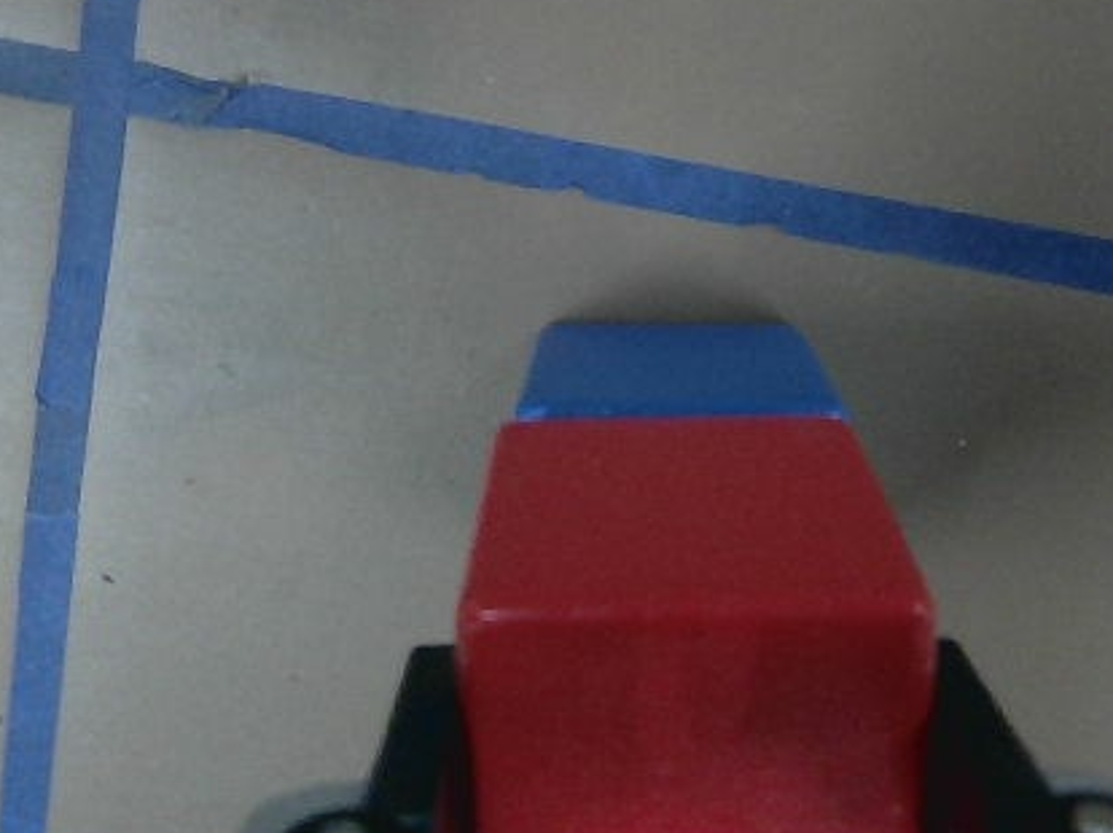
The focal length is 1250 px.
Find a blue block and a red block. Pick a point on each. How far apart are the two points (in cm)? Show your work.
Blue block: at (598, 369), depth: about 20.2 cm
Red block: at (700, 630), depth: about 13.3 cm
Gap in the image plane: about 2.4 cm
Depth gap = 20.2 - 13.3 = 6.9 cm
Total distance = sqrt(gap in the image plane^2 + depth gap^2) = sqrt(2.4^2 + 6.9^2) = 7.3 cm
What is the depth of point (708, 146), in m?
0.223
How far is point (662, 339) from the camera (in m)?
0.218
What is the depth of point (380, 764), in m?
0.127
